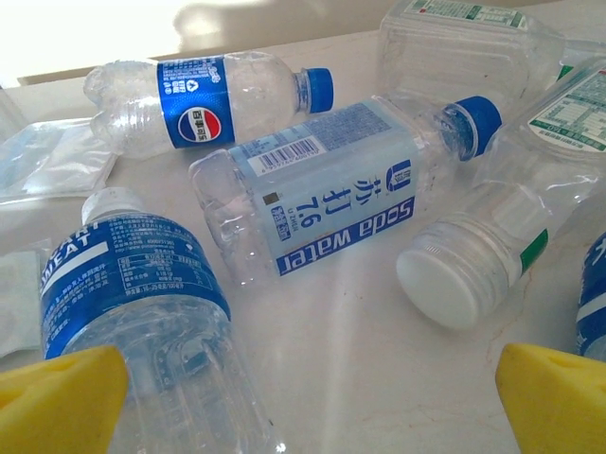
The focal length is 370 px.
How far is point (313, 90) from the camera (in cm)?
25.6
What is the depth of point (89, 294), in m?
0.120
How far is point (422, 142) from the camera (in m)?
0.175
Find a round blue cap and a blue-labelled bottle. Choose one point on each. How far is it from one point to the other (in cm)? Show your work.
Round blue cap: pixel (474, 115), depth ≈ 19.5 cm
Blue-labelled bottle: pixel (287, 198), depth ≈ 15.4 cm
Difference across the image ≈ 10.7 cm
Depth difference = 19.5 - 15.4 = 4.1 cm
Straight-line distance = sqrt(difference across the image^2 + depth difference^2) = sqrt(10.7^2 + 4.1^2) = 11.5 cm
